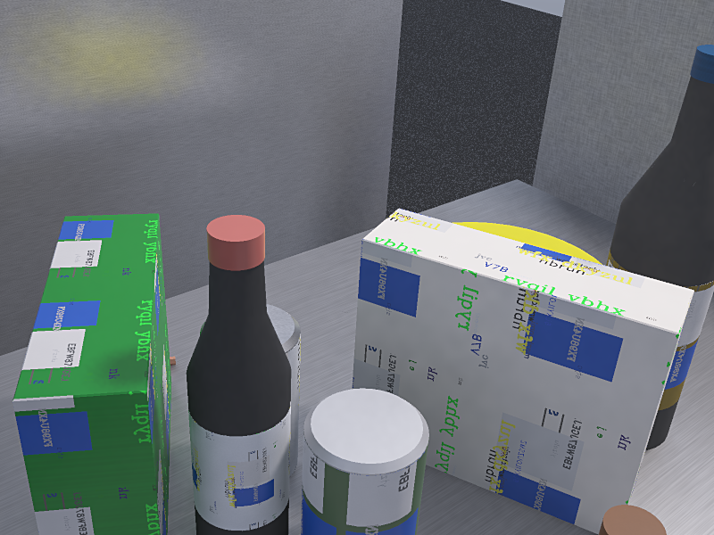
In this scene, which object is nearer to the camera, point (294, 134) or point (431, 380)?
point (431, 380)

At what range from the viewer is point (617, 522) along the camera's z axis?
401mm

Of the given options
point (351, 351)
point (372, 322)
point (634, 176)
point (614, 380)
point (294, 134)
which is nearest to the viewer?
point (614, 380)

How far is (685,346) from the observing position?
1.943 ft

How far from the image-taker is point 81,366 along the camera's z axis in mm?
440

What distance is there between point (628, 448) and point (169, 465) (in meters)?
0.317

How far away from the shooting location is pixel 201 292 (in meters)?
0.802

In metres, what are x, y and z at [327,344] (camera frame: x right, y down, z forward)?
(-0.026, 0.069, 0.737)

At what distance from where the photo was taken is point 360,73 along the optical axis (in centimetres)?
117.1

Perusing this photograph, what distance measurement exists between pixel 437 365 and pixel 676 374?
0.185 metres

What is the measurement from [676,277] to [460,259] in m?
0.153

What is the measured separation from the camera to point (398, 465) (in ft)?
1.502

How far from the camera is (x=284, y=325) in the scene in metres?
0.545

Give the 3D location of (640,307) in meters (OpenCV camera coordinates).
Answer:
(0.170, 0.024, 0.494)

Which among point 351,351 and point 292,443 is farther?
point 351,351

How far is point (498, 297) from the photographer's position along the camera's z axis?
518mm

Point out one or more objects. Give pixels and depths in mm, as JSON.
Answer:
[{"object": "bottle", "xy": [239, 393], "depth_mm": 448}, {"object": "box", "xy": [518, 360], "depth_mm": 532}]

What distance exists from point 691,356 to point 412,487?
259 millimetres
